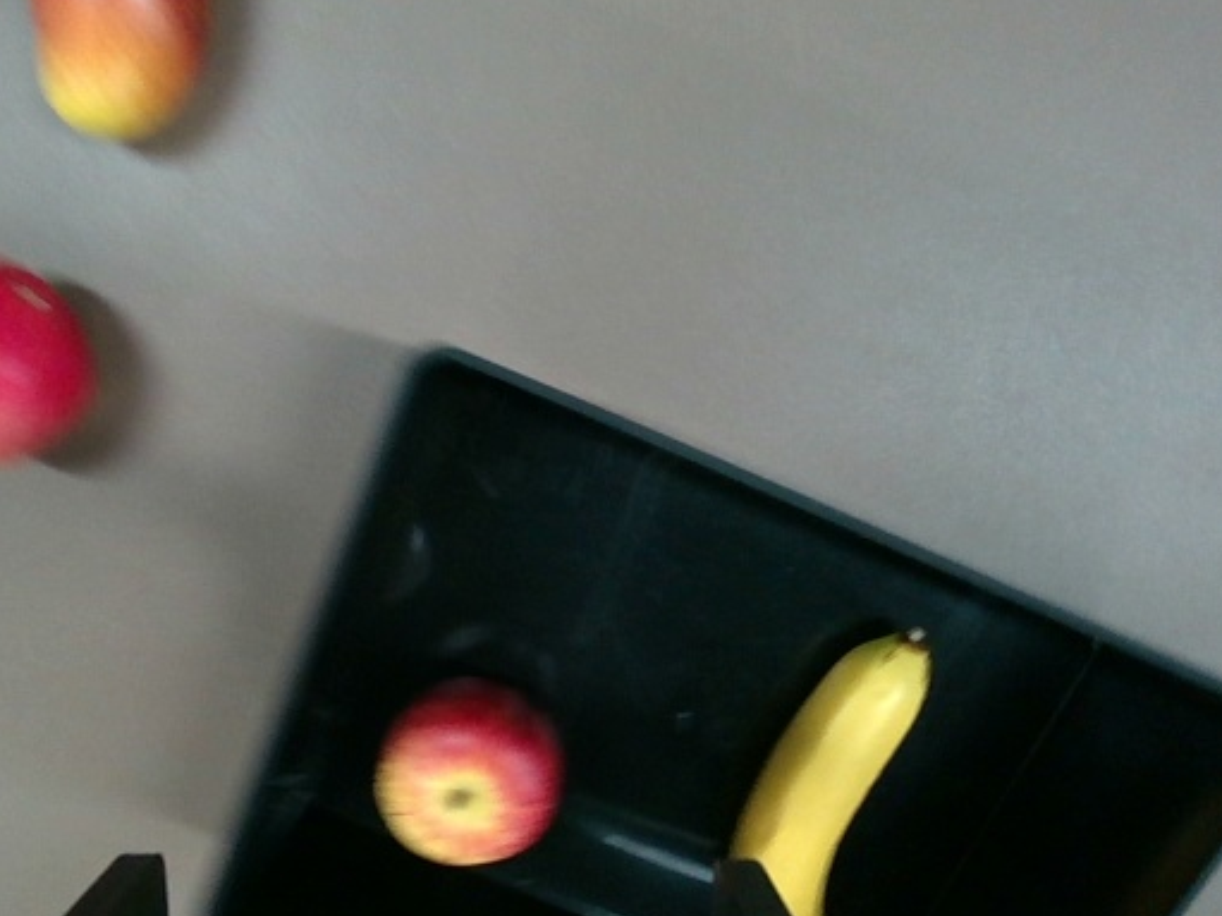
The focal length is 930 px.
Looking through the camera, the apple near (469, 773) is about 0.36m away.
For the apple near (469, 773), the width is 0.07m.
